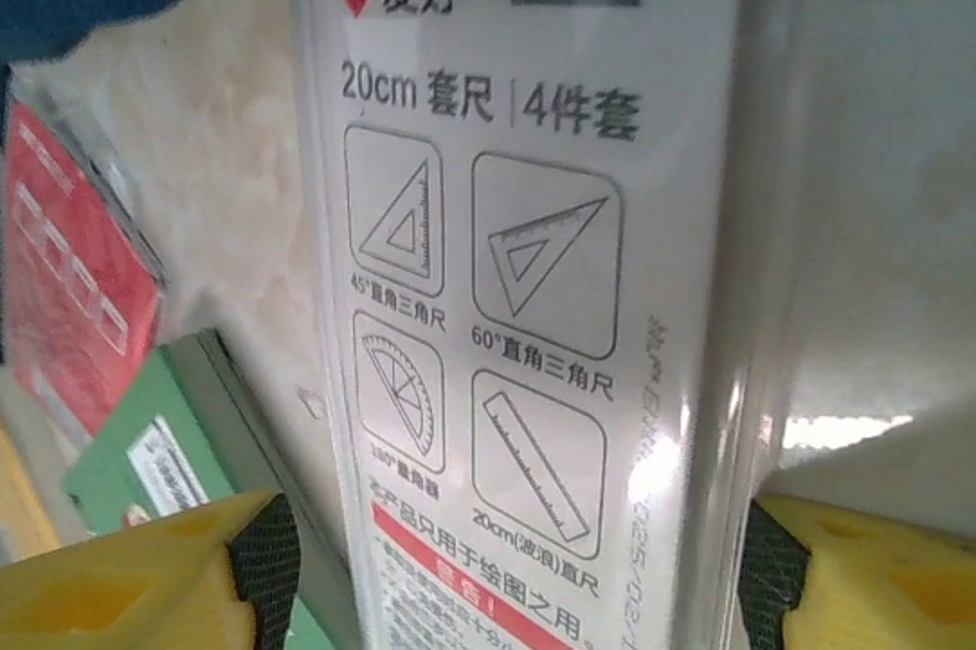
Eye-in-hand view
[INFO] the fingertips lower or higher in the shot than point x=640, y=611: higher
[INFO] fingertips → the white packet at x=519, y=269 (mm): 34
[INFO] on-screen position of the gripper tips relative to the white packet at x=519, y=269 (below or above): below
